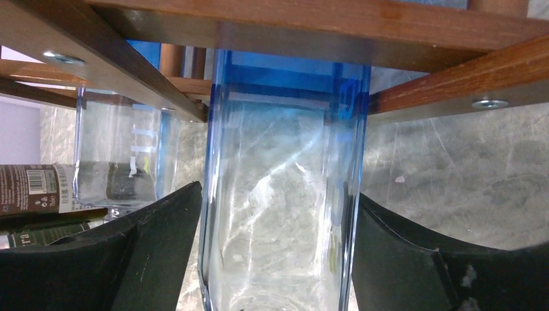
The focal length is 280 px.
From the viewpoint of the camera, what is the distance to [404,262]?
0.068 meters

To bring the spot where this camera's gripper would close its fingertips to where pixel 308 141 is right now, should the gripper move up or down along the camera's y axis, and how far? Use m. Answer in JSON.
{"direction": "up", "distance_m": 0.023}

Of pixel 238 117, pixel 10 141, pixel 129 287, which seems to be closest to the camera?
pixel 129 287

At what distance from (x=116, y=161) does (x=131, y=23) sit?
0.548 feet

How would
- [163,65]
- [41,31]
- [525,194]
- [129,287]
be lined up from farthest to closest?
[163,65], [525,194], [129,287], [41,31]

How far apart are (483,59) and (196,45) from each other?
0.069 metres

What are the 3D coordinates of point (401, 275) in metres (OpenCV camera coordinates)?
(0.030, 0.030, 0.069)

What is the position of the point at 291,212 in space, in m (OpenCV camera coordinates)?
(0.004, 0.022, 0.104)

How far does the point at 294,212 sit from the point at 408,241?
1.67 inches

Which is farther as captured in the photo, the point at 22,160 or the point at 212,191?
the point at 22,160

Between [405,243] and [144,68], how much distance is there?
0.311 feet

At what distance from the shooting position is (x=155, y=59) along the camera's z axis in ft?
0.522

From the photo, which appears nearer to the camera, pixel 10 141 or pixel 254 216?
pixel 254 216

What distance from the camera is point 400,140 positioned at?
6.49 inches

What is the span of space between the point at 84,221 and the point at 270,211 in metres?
0.343

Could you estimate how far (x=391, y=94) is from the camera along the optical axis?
99 millimetres

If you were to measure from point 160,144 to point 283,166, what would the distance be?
13.9 centimetres

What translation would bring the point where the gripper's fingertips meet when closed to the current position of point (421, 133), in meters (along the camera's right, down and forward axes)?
(0.086, -0.030, 0.009)

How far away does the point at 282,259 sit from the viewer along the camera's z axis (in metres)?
0.104

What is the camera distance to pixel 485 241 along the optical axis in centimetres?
13.8

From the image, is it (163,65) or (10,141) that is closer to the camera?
(163,65)

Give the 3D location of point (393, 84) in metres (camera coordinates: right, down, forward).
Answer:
(0.068, -0.041, 0.166)

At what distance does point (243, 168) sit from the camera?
0.333ft

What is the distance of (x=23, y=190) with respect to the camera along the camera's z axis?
282mm

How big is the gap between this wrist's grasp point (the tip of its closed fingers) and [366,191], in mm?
66

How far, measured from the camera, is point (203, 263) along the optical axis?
0.102 metres

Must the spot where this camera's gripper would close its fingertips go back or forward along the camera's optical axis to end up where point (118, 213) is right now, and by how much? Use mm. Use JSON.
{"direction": "forward", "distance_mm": 64}
